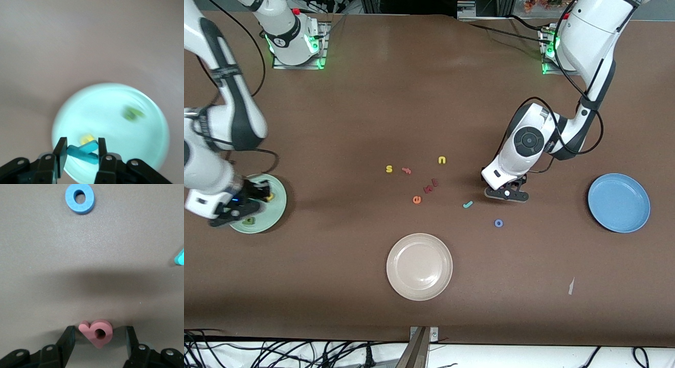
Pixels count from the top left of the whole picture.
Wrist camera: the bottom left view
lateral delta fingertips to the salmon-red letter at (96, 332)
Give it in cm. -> left 0.2 centimeters
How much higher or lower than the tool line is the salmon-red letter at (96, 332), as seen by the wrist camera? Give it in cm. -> up 0.8 centimeters
